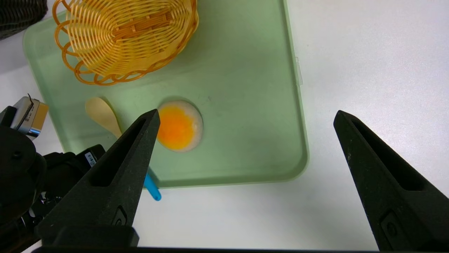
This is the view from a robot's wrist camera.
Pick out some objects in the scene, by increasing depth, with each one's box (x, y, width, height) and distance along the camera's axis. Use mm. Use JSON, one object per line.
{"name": "green tray", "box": [24, 0, 284, 188], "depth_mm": 267}
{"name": "yellow wicker basket", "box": [52, 0, 147, 85], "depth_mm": 289}
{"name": "wooden spoon", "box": [85, 97, 37, 41], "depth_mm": 336}

